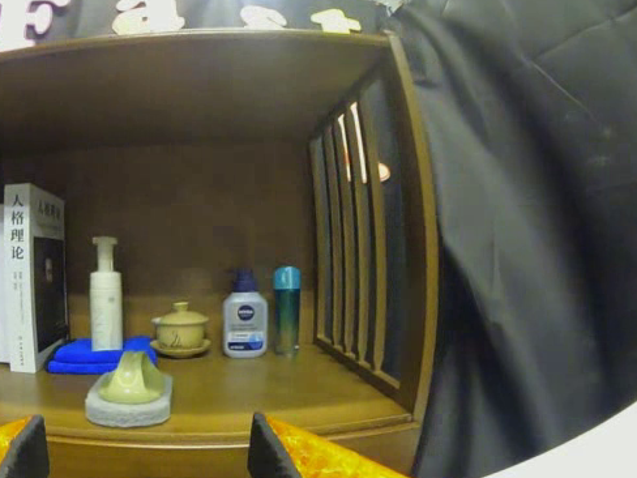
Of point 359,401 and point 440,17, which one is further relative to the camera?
point 440,17

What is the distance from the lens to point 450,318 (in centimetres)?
116.6

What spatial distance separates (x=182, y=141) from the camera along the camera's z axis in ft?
2.095

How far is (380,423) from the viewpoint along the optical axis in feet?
1.125

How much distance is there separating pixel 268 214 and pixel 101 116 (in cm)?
31.5

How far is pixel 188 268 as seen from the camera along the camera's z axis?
0.647 meters

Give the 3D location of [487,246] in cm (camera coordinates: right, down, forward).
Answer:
(47.5, 1.7, 111.7)

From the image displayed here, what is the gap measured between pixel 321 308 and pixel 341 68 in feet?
1.331

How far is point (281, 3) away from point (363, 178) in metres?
1.222

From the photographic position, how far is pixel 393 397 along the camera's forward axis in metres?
0.390

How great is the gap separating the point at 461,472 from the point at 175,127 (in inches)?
46.66

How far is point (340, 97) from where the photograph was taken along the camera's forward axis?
1.693ft

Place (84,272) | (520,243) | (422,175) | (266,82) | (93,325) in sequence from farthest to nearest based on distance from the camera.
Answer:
(520,243)
(84,272)
(93,325)
(266,82)
(422,175)

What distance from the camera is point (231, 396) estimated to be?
1.336 feet

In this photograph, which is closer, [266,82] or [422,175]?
[422,175]

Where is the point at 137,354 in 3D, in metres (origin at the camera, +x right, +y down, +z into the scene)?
(-0.156, 0.120, 0.344)

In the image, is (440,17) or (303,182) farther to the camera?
(440,17)

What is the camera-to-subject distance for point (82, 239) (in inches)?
23.66

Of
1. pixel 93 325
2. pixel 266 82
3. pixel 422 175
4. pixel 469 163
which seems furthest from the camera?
pixel 469 163

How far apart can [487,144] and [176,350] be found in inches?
43.25

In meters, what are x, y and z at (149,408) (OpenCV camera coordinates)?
(-0.128, 0.160, 0.303)

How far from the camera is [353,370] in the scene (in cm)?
50.5

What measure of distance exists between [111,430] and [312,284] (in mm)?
446
